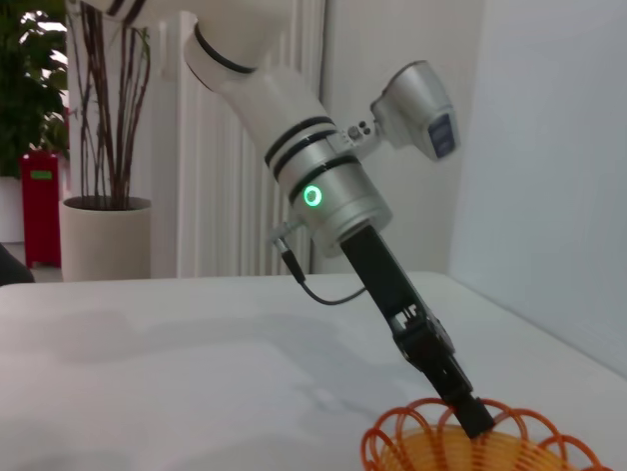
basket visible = yes
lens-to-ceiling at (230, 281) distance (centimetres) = not in this picture
